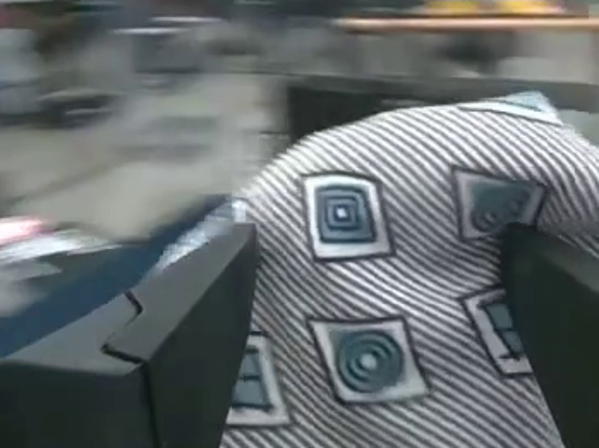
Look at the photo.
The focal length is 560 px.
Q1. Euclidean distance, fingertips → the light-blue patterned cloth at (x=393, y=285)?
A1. Right now, the light-blue patterned cloth at (x=393, y=285) is 0.8 centimetres from the gripper tips.

